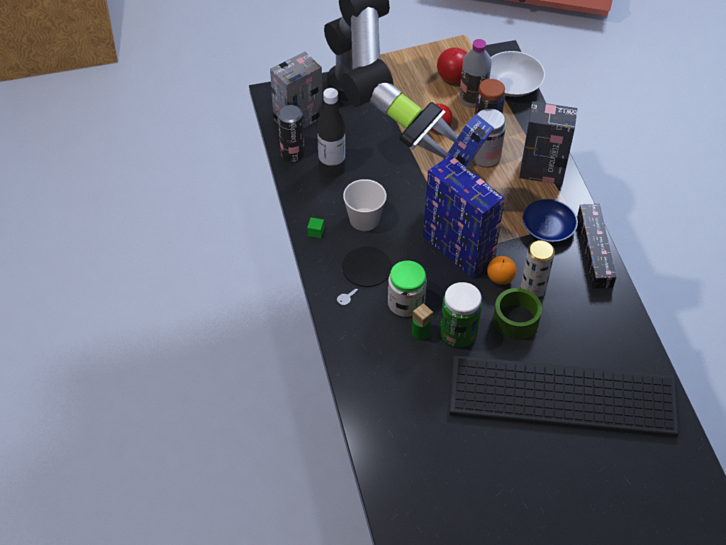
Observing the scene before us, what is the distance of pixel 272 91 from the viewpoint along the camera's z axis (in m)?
2.635

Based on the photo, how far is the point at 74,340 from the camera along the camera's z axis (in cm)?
313.1

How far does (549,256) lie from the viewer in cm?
231.1

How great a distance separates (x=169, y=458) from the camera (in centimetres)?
292.2

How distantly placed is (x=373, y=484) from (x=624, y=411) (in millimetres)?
504

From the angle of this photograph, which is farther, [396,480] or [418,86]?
[418,86]

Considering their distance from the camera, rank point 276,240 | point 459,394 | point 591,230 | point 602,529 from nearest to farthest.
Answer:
point 602,529, point 459,394, point 591,230, point 276,240

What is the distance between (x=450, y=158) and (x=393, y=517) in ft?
2.379

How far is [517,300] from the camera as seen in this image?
2.390 metres

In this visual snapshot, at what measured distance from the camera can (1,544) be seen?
2.782 m

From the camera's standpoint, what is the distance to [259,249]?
10.894 ft

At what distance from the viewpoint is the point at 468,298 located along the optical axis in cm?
225.7

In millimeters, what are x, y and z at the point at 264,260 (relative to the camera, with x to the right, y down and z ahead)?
(-279, -35, 3298)

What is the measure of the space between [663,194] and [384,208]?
1.235 metres

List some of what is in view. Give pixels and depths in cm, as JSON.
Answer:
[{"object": "jar", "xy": [494, 140], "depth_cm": 255.9}, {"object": "bowl", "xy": [517, 72], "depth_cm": 280.6}]

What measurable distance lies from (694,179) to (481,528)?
174.9cm

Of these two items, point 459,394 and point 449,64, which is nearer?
point 459,394

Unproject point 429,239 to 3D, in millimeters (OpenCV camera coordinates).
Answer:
(143, -70, 2492)
